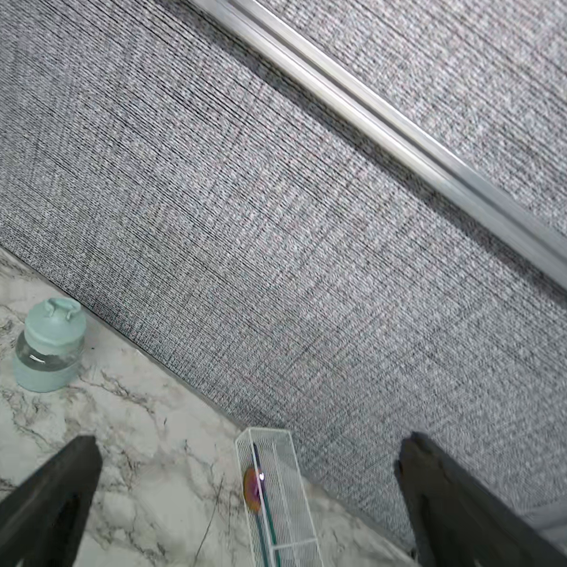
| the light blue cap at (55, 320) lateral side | left |
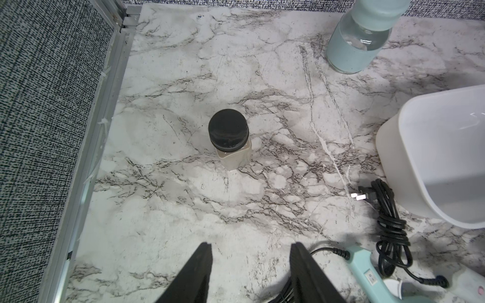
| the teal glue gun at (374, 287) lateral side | right |
